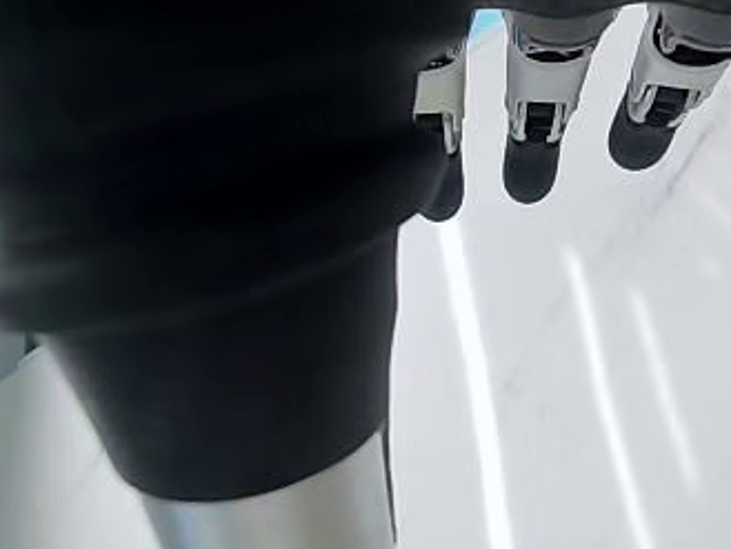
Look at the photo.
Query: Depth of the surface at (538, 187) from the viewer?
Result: Roughly 0.219 m
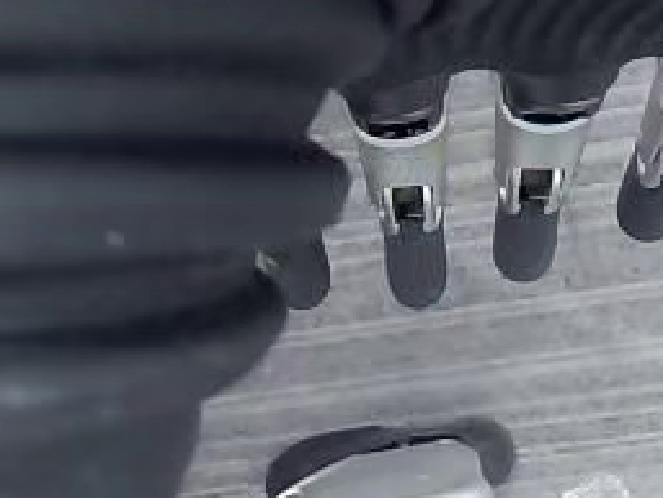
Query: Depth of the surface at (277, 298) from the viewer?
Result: Roughly 0.067 m
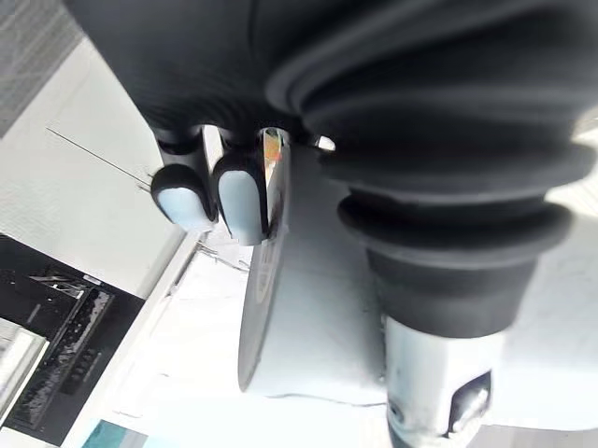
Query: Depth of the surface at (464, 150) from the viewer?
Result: Roughly 0.048 m
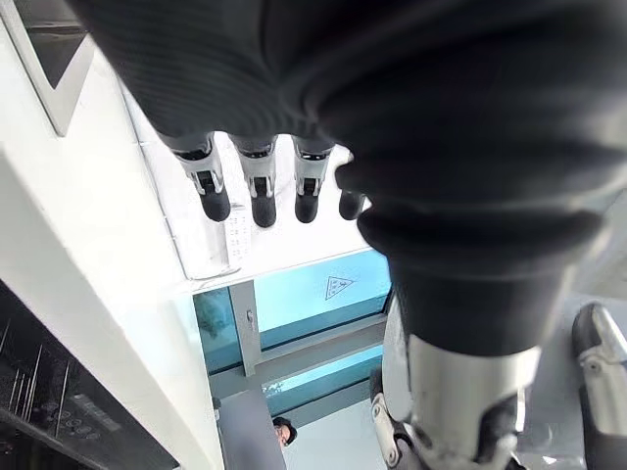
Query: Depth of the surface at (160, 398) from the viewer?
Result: Roughly 0.335 m
